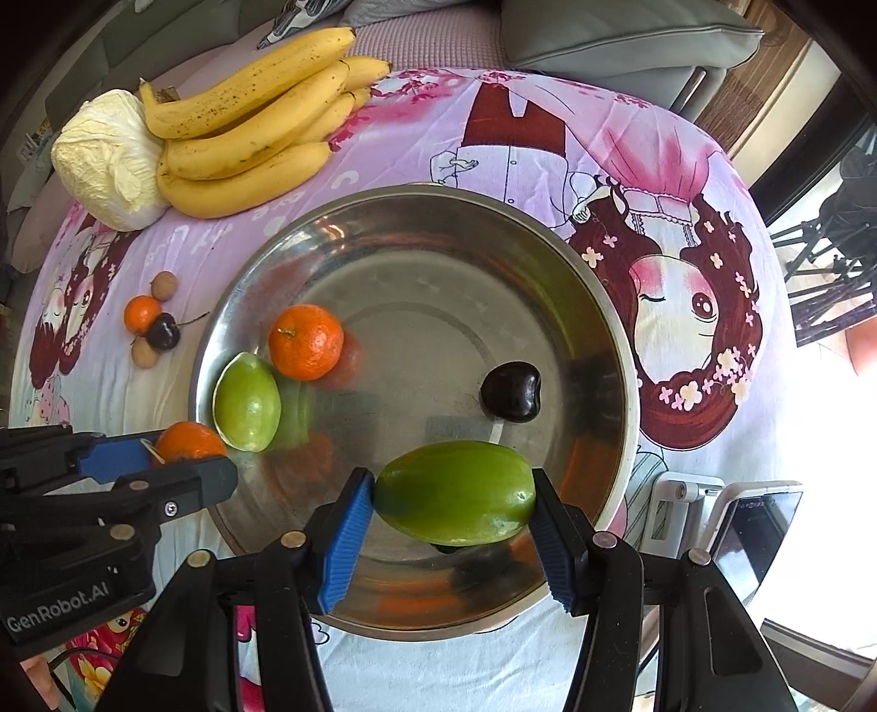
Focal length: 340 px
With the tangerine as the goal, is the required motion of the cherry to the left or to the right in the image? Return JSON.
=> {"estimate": "left"}
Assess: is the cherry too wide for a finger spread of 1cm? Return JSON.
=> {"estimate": true}
